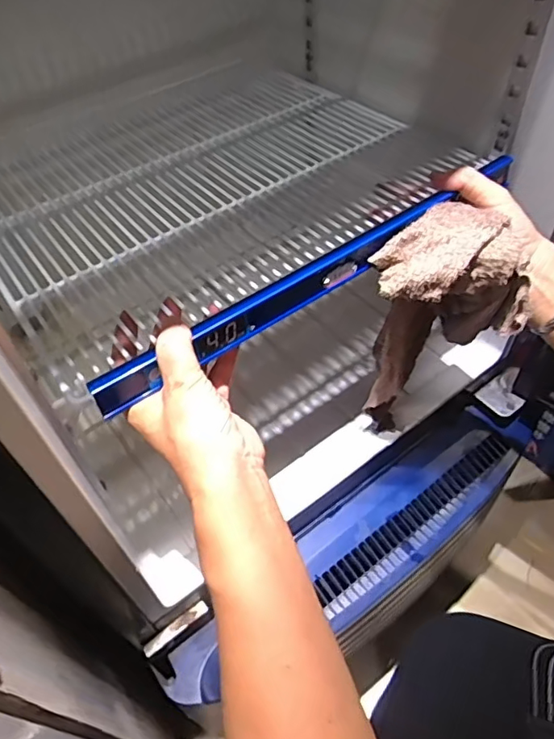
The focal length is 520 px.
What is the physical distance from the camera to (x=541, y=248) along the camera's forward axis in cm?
43.2

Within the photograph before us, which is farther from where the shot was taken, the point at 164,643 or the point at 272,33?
the point at 272,33

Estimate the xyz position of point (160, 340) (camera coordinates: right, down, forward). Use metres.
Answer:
(-0.072, -0.018, 0.322)

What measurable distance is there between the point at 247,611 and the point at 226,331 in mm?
173

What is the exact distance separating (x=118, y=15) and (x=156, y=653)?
0.637 m

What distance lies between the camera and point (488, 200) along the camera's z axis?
424mm

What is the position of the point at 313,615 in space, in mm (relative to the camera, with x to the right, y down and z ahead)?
(20, 138, 301)

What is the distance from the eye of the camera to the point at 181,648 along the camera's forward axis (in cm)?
50.0

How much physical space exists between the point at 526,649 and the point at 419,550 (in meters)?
0.139

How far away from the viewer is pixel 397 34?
51.5 centimetres

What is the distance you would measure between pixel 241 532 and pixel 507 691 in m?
0.395

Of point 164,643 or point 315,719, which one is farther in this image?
point 164,643

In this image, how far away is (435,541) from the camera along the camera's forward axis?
1.868 ft

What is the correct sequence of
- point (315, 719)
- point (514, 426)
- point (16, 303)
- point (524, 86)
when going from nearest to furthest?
point (315, 719)
point (16, 303)
point (524, 86)
point (514, 426)

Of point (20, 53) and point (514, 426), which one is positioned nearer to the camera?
point (20, 53)

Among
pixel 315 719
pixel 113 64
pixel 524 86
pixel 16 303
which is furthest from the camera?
pixel 113 64

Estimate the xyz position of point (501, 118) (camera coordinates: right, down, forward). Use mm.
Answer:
(204, -227, 473)

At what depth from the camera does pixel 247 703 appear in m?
0.273

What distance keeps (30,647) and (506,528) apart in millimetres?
774

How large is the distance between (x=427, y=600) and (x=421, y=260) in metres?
0.625

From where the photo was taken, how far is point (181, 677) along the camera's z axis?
0.484m

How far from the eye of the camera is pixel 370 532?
1.868 feet

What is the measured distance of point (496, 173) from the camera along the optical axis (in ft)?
1.498
